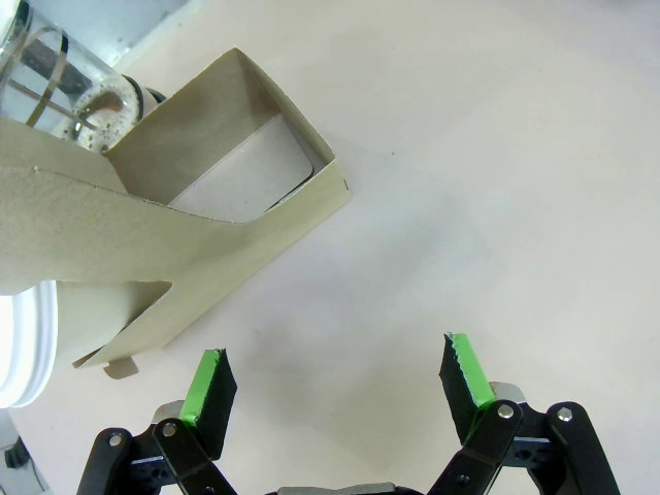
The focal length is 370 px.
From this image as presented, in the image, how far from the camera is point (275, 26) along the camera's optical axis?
265mm

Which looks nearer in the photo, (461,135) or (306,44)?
(461,135)

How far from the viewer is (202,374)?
0.117 meters

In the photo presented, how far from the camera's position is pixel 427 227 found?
236 millimetres

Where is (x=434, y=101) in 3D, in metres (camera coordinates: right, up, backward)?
(0.074, 0.107, -0.242)

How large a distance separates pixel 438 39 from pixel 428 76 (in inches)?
1.47

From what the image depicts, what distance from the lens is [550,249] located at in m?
0.223

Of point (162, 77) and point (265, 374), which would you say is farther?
point (162, 77)

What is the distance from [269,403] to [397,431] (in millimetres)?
89

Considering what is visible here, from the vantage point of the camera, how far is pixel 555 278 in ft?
0.724

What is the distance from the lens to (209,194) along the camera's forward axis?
259 millimetres

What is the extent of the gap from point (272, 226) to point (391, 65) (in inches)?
6.08

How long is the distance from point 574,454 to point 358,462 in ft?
0.626

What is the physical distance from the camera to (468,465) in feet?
0.231

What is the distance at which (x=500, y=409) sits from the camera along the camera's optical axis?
0.086 meters

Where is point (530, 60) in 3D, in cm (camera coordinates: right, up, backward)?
(15.6, 15.0, -23.4)

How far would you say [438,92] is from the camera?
24.2 centimetres

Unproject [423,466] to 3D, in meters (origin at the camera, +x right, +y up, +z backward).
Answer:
(0.064, -0.146, -0.222)

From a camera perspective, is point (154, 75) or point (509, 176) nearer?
point (509, 176)

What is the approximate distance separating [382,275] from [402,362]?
0.190 ft

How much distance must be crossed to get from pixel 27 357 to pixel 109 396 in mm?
195
